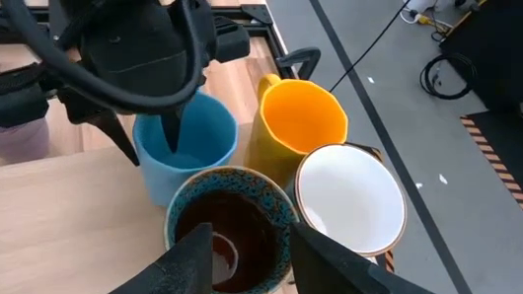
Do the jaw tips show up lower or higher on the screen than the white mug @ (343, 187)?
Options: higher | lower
lower

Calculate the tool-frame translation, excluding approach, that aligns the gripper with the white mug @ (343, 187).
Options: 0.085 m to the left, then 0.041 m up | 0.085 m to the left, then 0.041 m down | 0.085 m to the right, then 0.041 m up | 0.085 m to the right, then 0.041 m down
0.085 m to the right, then 0.041 m down

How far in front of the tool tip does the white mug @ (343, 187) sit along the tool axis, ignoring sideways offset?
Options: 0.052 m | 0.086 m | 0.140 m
0.140 m

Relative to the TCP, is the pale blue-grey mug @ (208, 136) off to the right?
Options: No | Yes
No

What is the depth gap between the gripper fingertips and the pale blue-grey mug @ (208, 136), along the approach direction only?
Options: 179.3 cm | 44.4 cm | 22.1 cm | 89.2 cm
22.1 cm

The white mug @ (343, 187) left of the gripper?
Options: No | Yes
No

